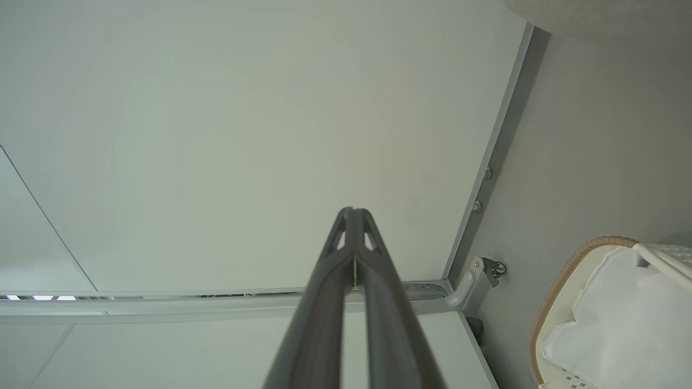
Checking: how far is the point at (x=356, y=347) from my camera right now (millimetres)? 699 millimetres
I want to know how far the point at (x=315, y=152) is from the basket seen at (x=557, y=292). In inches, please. 20.7 inches
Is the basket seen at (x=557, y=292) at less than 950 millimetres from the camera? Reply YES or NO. YES
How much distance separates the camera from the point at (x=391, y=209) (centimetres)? 74.7 centimetres
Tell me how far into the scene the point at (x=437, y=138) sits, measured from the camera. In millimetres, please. 642 millimetres
